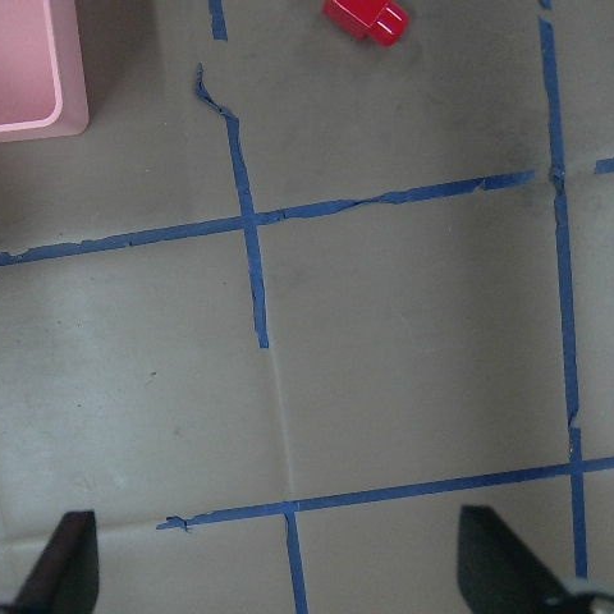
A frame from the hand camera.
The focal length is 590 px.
What planar move lines the claw up with the red block, no forward motion? Answer in a sentence.
Answer:
To aim the arm at the red block, jog it 3.7 in to the right and 9.2 in up.
how far forward must the claw go to be level with the red block
Answer in a sentence.
Answer:
Ignoring sideways offset, the red block is ahead of the fingertips along the gripper's pointing direction by 10.7 in.
